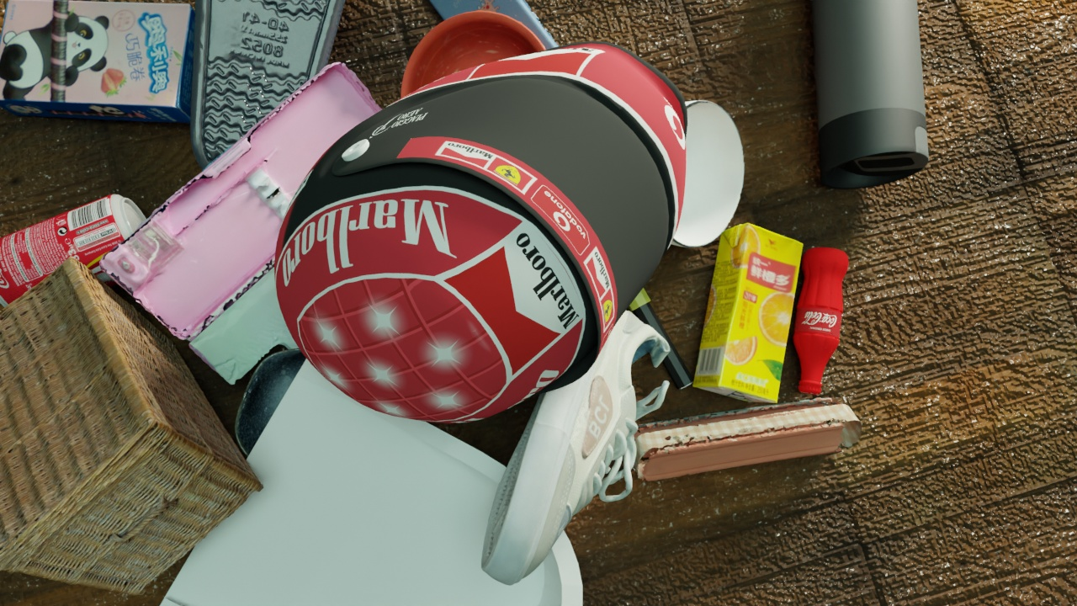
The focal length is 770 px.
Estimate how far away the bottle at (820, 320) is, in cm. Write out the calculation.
Opposite edges: (827, 247), (808, 393)
True size across the line of sight ~ 12.1 cm
Size in the image = sqrt((827 - 808)**2 + (393 - 247)**2) = 147 px
Depth = focal length * true size / size in the image = 770 * 12.1 / 147 = 63.4 cm
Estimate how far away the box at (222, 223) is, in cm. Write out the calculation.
Opposite edges: (151, 314), (378, 105)
True size across the line of sight ~ 23.7 cm
Size in the image = sqrt((378 - 151)**2 + (314 - 105)**2) = 309 px
Depth = focal length * true size / size in the image = 770 * 23.7 / 309 = 59.1 cm
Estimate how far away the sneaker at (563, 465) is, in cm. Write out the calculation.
Opposite edges: (632, 312), (506, 584)
True size across the line of sight ~ 21.0 cm
Size in the image = sqrt((632 - 506)**2 + (584 - 312)**2) = 300 px
Depth = focal length * true size / size in the image = 770 * 21.0 / 300 = 53.9 cm
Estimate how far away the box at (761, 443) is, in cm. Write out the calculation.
Opposite edges: (638, 453), (859, 420)
True size across the line of sight ~ 17.9 cm
Size in the image = sqrt((859 - 638)**2 + (453 - 420)**2) = 223 px
Depth = focal length * true size / size in the image = 770 * 17.9 / 223 = 61.8 cm
